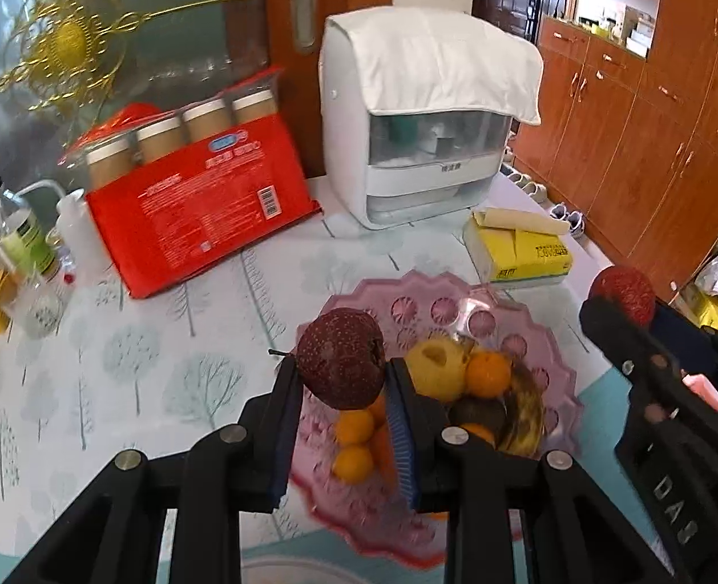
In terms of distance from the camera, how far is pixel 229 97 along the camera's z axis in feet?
1.225

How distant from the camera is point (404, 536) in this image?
0.214 m

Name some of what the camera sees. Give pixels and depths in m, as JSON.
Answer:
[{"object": "yellow fruit", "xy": [437, 359], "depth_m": 0.308}, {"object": "scalloped pink plate", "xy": [431, 305], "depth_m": 0.365}, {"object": "banana", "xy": [528, 419], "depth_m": 0.270}, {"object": "dark red speckled fruit", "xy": [340, 356], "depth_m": 0.103}, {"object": "table", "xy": [112, 350], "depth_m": 0.351}]

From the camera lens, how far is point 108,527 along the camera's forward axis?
4.1cm

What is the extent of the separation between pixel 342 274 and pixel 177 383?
241 millimetres

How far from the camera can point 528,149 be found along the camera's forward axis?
1915mm

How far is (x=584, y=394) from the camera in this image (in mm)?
345

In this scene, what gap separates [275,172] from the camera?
43.0 cm

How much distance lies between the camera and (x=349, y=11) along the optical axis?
1.298ft

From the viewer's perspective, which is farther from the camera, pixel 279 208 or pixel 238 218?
pixel 279 208

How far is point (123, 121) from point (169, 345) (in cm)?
28.3

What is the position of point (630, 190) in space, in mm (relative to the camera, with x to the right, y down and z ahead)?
(1394, -492, 1332)

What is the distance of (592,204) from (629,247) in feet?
1.071

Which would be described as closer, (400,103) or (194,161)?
(400,103)

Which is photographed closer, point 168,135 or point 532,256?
point 168,135

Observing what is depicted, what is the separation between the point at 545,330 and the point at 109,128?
54.3 centimetres

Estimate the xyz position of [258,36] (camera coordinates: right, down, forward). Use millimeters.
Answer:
(-144, -383, 407)

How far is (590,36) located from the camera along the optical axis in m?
1.132
